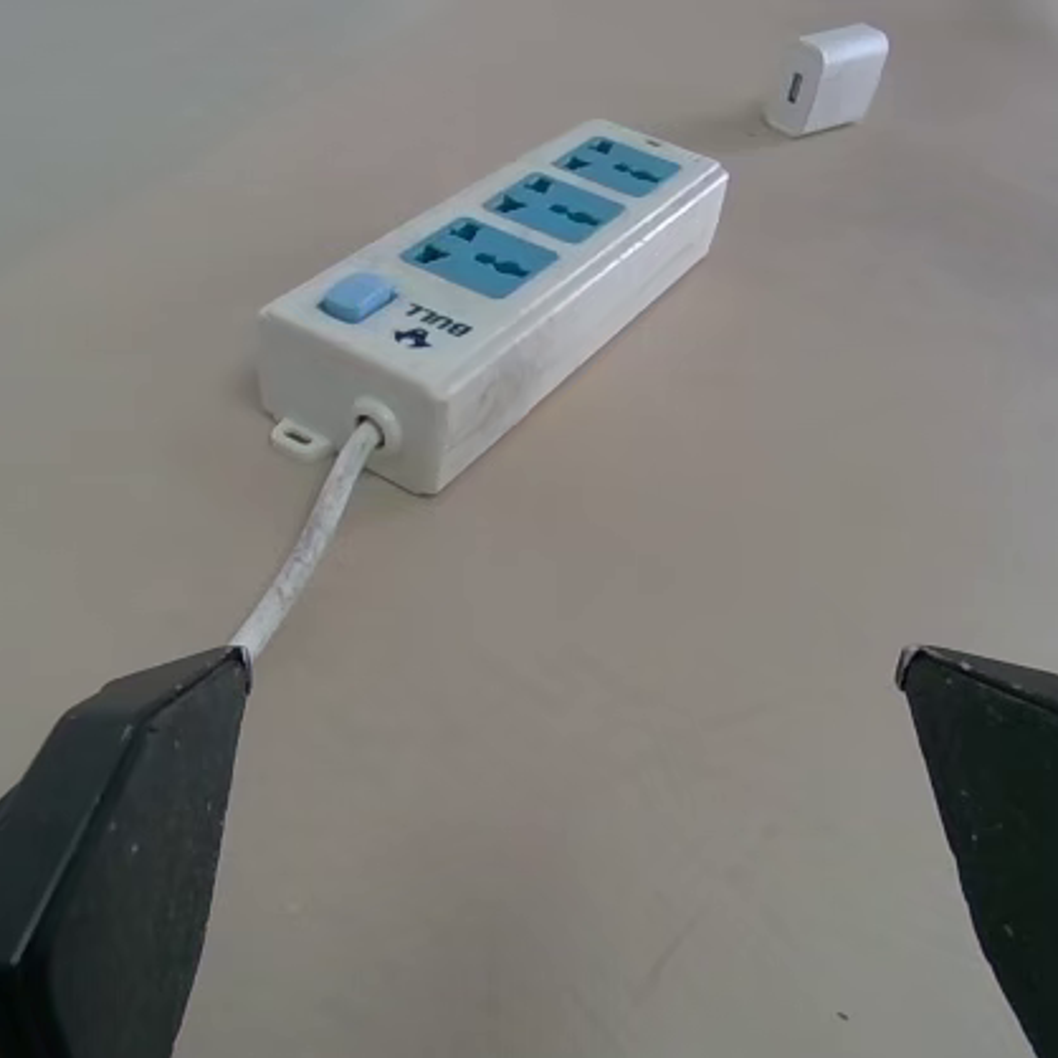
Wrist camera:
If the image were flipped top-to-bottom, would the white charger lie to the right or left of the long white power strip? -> Right.
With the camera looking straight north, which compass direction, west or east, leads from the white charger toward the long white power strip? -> West.
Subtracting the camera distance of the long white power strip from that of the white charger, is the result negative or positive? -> Positive.
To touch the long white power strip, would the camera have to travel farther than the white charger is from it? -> No.
